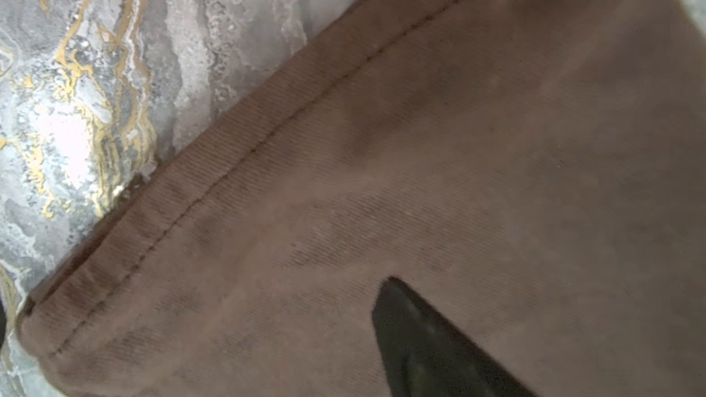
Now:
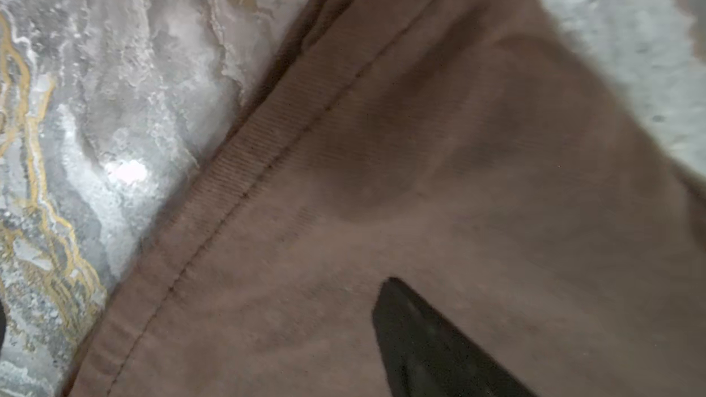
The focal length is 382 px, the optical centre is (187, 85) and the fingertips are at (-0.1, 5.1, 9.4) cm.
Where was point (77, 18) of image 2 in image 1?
out of view
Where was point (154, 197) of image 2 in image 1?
[249, 67]
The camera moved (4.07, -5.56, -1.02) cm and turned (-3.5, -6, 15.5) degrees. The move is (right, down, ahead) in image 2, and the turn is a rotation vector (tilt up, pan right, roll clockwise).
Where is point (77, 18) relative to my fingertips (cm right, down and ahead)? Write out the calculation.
Same point in image 1: out of view, so can't triangulate
Depth by eye ≈ 11.4 cm
Right of the camera = (x − centre x) × depth / focal length = (77 − 187) × 11.4 / 382 = -3.3 cm
Down from the camera = (y − centre y) × depth / focal length = (18 − 85) × 11.4 / 382 = -2.0 cm
From the fingertips = (right, down, depth) − fingertips = (-3.3, -2.0, 11.4) − (-0.1, 5.1, 9.4) = (-3.2, -7.1, 2.0) cm
Would the fingertips close on that exact spot? no
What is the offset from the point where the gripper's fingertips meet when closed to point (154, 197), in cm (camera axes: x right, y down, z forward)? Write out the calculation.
Same point in image 1: (249, 67)
Lens distortion: small
Corrected for the turn = (249, 67) rotated by (3.5, 6, -15.5) degrees = (280, 21)
Shift in y = 21 − 197 = -176 px
Pixels from centre = 21 − 85 = -64 px
Depth = (focal length × move down − pixels from centre × move ahead) / shift = (382 × (-5.56) − (-64) × (-1.02)) / (-176) = (-2123.92 − 65.28) / (-176) = -2189.2 / (-176) = 12.4 cm
Right of the camera ≈ -1.1 cm
Down from the camera ≈ 3.4 cm
From the fingertips = (right, down, depth) − fingertips = (-1.1, 3.4, 12.4) − (-0.1, 5.1, 9.4) = (-1.0, -1.7, 3.0) cm
Would the fingertips close on that exact spot? no
